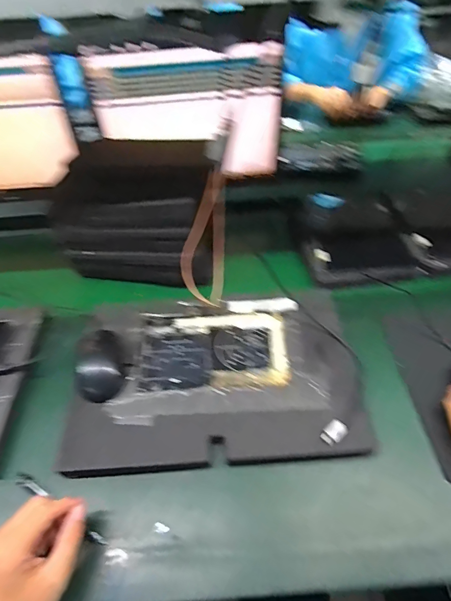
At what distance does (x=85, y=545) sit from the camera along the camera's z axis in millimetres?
392

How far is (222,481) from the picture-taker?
1.410 feet

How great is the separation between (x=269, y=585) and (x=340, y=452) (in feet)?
0.52

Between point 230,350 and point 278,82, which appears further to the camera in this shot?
point 278,82

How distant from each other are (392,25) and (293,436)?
124.6 cm

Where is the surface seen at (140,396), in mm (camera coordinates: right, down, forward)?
(-114, 129, 481)

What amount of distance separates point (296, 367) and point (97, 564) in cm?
32.3

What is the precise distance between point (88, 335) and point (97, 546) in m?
0.27

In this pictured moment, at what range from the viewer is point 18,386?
0.50 metres

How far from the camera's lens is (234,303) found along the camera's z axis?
1.919 ft

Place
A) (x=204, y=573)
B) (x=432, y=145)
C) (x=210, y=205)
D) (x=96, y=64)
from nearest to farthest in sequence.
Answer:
(x=204, y=573) → (x=210, y=205) → (x=96, y=64) → (x=432, y=145)

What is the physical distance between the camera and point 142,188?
626 mm

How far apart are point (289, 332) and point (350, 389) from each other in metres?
0.12

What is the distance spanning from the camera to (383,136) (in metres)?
1.10

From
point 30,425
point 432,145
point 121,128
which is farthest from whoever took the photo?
point 432,145

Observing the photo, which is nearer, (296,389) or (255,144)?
(296,389)

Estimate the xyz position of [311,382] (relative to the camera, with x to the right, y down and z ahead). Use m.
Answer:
(0.115, 0.110, 0.481)

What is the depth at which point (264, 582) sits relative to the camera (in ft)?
1.24

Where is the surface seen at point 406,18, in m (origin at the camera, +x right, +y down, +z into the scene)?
(0.563, -0.876, 1.114)

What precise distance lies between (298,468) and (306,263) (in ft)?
1.22

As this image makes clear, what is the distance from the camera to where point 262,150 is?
29.66 inches

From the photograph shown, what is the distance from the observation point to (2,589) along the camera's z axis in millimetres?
316

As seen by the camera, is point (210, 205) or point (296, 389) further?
point (210, 205)
